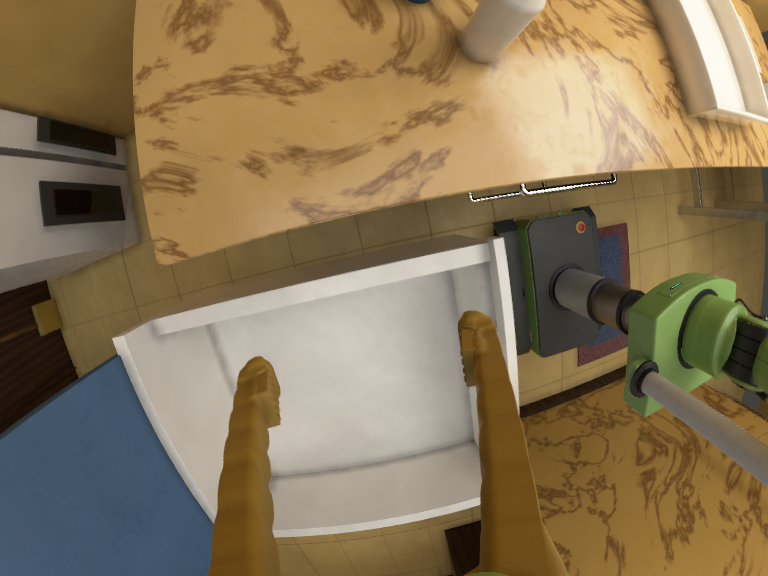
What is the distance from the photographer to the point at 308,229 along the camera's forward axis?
1359 mm

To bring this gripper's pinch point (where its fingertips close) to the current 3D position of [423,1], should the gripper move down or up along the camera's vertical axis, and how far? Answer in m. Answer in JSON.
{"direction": "up", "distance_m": 0.491}

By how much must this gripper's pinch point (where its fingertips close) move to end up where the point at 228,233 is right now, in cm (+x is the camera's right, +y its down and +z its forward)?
(-22.3, -11.7, 28.7)

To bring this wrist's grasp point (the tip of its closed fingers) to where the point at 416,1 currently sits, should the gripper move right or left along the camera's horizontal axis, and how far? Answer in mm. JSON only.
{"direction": "right", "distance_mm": 61}

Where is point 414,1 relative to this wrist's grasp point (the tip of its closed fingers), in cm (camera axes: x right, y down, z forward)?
(5.8, -49.1, 22.1)

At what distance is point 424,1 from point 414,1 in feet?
0.053

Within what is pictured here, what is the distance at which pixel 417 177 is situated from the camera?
18.08 inches

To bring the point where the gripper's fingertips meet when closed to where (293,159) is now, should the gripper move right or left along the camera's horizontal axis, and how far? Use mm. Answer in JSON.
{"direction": "left", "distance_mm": 121}

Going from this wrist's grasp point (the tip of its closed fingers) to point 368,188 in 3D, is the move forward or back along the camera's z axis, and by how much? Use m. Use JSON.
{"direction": "forward", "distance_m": 0.289}

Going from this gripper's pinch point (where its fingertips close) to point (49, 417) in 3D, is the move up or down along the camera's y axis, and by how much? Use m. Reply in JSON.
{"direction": "down", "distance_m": 0.228}

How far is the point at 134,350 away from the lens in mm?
707

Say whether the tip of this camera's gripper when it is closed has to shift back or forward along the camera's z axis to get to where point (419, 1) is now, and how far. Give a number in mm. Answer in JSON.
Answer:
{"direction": "forward", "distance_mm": 219}

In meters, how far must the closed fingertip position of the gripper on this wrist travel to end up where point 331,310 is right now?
1.036

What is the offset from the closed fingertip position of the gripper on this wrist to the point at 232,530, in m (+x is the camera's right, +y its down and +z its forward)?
(-0.026, 0.021, -0.113)

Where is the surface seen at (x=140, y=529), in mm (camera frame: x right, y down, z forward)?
(-608, 603, 514)

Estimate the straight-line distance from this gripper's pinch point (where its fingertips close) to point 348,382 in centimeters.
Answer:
113.8

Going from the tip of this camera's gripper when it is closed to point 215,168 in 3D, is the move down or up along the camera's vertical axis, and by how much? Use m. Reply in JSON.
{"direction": "up", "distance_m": 0.215}

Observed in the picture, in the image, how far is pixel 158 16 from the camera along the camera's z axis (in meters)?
0.360
